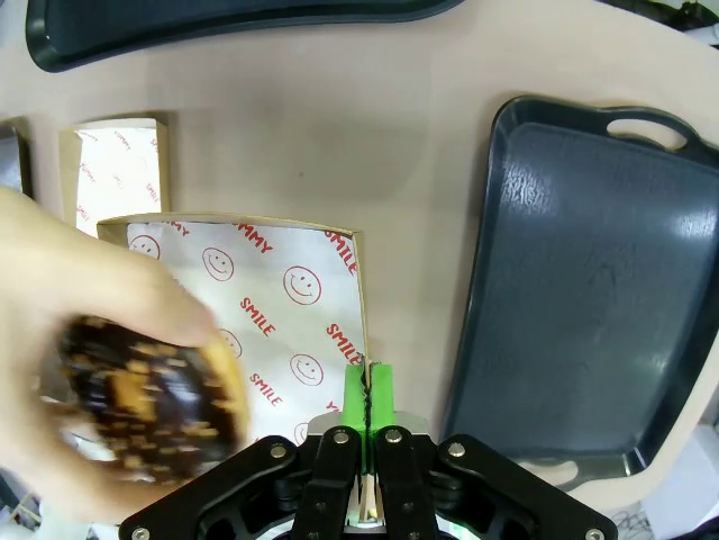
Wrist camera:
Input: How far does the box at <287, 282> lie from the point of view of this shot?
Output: Around 0.152 meters.
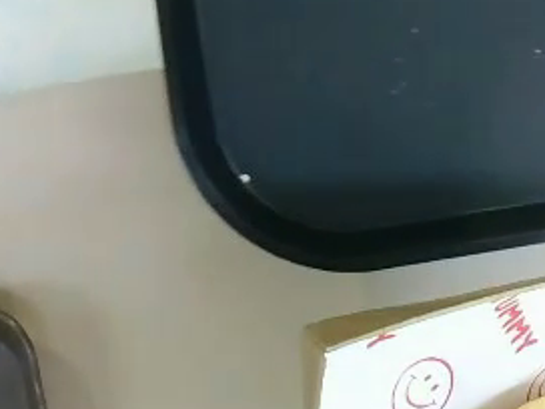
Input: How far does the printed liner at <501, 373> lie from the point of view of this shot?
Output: Around 0.162 meters.
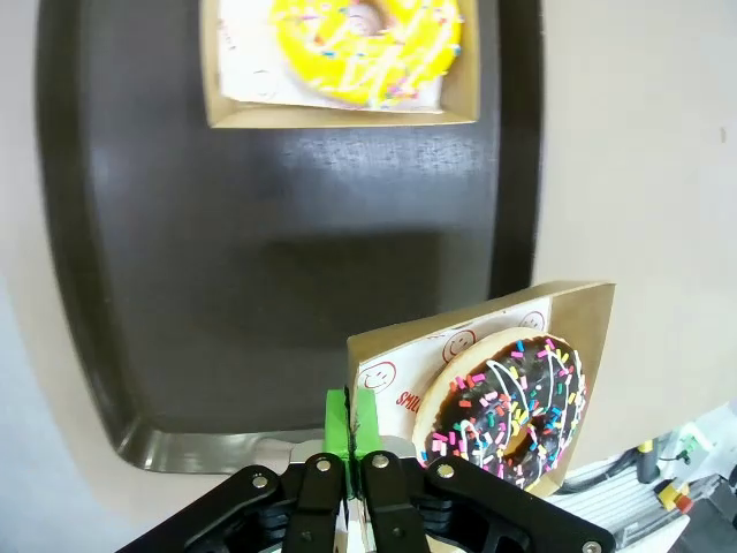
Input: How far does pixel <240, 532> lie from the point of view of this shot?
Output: Around 0.082 meters.
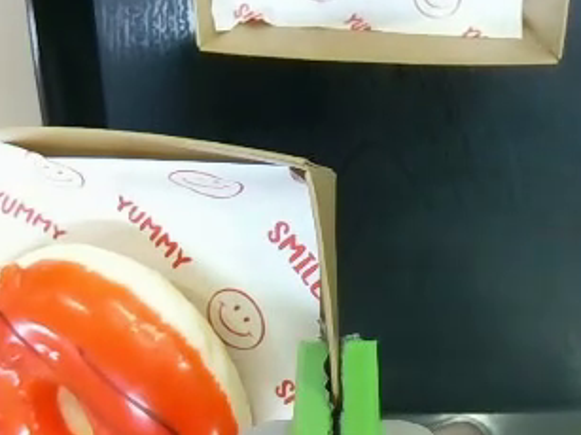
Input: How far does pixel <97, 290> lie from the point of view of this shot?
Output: Around 0.142 meters.
